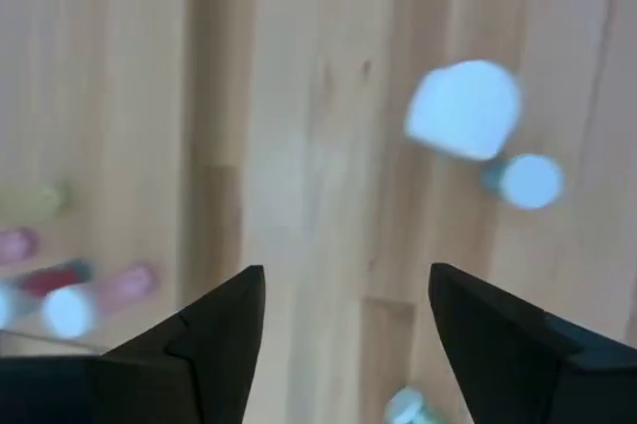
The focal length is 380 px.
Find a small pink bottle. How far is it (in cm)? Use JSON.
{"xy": [78, 305], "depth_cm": 19.2}
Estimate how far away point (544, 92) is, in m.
0.235
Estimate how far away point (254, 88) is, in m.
0.269
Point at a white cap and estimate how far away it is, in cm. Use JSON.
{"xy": [466, 105], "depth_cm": 16.7}
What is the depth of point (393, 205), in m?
0.261
